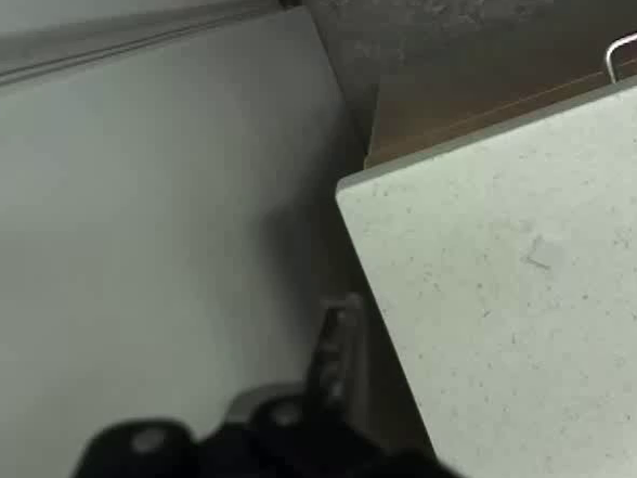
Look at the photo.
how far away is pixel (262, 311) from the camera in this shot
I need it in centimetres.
55.0 cm
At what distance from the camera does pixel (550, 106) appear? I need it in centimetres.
41.6 cm
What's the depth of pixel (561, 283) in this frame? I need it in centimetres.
42.5 cm
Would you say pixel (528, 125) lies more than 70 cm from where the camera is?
nope
